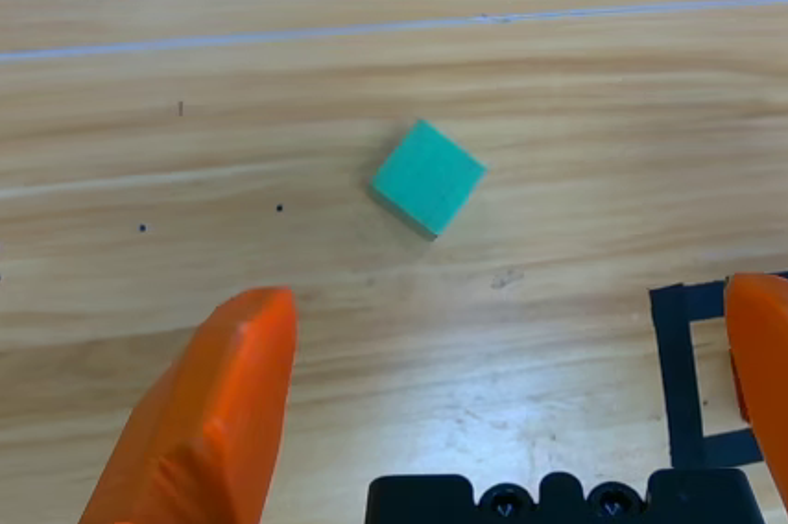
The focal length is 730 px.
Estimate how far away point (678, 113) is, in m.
0.401
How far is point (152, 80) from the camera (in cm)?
36.4
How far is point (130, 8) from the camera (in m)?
0.365
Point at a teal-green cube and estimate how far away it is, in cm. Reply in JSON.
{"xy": [429, 178], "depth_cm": 33.9}
